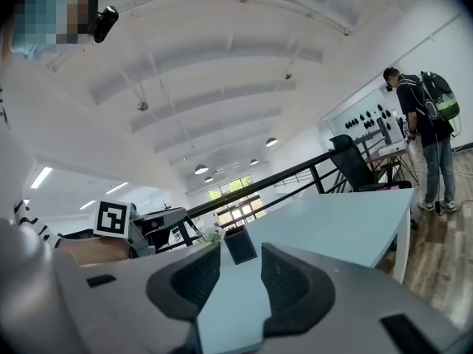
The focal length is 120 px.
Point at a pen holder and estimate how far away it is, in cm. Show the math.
Pixel: (240, 246)
Endpoints: (228, 249), (250, 240)
Size in pixels = sqrt((250 - 228)^2 + (249 - 240)^2) = 24 px
Real size: about 8.7 cm
Depth = focal length * real size / size in pixels = 120 * 8.7 / 24 = 43.5 cm
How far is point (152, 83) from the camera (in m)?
2.019
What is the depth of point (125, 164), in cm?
293.7
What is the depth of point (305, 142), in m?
5.034
